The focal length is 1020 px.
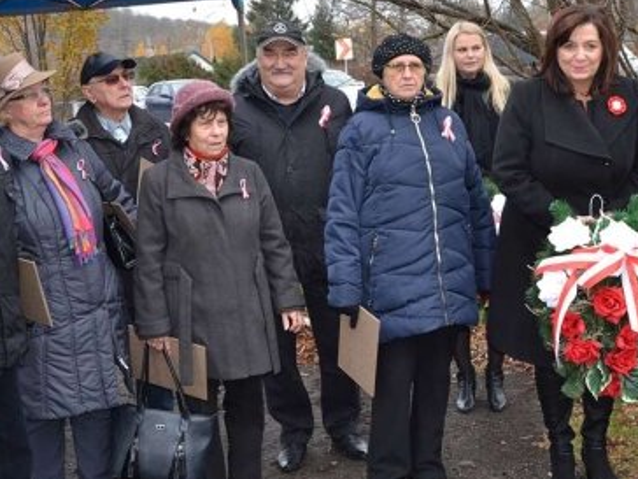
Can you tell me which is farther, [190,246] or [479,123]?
[479,123]

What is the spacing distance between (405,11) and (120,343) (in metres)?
4.22

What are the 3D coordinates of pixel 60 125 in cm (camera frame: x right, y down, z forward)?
(-99, -45, 412)

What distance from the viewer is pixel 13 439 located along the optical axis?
3733 millimetres

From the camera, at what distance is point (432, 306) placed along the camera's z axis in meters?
4.09

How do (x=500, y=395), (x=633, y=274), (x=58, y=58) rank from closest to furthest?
(x=633, y=274) < (x=500, y=395) < (x=58, y=58)

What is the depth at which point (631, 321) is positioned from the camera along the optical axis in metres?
3.76

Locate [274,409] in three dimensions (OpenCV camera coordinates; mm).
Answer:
(-200, 793, 4913)

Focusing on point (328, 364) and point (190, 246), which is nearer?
point (190, 246)

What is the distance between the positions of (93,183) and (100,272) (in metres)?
0.36

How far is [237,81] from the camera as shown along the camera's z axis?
4770 millimetres

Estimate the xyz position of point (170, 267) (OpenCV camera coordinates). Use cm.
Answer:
(-55, 10, 399)

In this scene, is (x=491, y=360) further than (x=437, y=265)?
Yes

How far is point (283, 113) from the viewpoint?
4.60 m

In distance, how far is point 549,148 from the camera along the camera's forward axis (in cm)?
393

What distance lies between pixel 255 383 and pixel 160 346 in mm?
455

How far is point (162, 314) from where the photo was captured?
3975 mm

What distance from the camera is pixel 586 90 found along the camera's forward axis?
3957 millimetres

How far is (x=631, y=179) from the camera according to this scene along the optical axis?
4.04 m

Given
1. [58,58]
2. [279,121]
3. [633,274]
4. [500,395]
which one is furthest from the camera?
[58,58]

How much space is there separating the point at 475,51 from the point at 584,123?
1.40m

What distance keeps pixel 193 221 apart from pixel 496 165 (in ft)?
3.92

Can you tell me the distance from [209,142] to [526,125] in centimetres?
124
